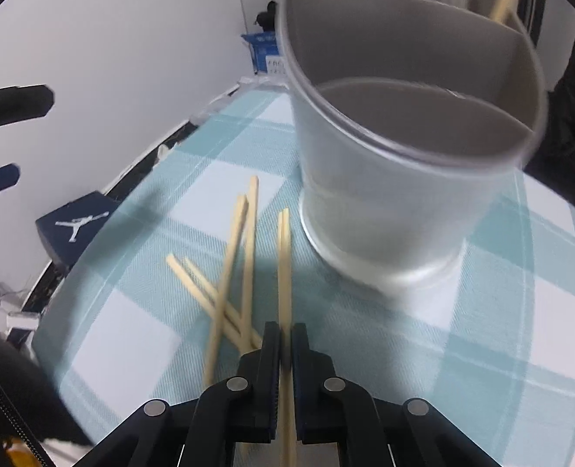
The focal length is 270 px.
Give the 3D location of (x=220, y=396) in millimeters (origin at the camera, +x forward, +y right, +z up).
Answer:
(65, -19, -46)

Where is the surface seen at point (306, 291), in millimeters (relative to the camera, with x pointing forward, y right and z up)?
(148, 10, -32)

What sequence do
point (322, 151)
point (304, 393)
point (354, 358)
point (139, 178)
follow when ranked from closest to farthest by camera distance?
point (304, 393), point (322, 151), point (354, 358), point (139, 178)

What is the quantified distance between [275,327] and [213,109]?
0.900 m

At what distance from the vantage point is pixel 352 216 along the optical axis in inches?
4.57

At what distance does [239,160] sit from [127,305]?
14.1 centimetres

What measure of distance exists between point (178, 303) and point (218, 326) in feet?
0.104

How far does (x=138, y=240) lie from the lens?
0.582ft

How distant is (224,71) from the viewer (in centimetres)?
97.2

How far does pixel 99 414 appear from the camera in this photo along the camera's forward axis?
106mm

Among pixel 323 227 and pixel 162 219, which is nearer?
pixel 323 227

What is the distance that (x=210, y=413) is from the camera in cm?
5.8

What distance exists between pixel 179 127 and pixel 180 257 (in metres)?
0.921

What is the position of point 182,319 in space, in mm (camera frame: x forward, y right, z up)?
(142, -62, -49)

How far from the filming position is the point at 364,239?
0.415ft

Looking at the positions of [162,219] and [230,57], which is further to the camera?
[230,57]

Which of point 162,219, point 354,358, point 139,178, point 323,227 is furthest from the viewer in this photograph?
point 139,178

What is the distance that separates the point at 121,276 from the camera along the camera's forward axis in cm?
16.1

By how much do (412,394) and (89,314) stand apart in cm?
21.1

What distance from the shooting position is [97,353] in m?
0.129

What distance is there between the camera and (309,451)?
0.098m

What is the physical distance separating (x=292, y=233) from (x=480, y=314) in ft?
0.436

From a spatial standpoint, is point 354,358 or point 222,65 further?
point 222,65
